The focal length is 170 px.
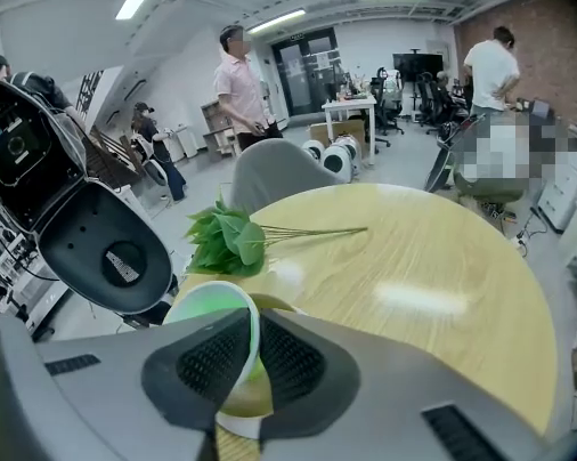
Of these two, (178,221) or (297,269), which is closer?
(297,269)

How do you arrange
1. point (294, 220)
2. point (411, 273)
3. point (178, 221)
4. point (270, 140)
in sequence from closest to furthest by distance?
point (411, 273) < point (294, 220) < point (270, 140) < point (178, 221)

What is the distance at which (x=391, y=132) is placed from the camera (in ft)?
10.214

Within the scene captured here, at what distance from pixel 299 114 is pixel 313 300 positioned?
20.088ft

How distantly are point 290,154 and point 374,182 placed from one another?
1503mm

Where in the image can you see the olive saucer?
(246,393)

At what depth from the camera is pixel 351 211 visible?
0.341 meters

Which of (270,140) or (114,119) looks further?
(114,119)

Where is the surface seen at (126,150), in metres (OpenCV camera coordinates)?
(-4.679, -2.395, 3.384)

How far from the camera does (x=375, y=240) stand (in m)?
0.278

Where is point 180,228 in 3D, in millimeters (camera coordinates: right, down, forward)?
(-1373, -14, 1934)

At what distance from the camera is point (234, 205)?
67.1 cm

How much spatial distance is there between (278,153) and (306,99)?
5473 mm

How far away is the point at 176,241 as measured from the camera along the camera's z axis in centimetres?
176.7

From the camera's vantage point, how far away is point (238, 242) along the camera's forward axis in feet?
0.674

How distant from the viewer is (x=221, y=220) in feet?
0.730

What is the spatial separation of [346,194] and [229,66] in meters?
1.360

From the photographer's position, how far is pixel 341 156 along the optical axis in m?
1.596
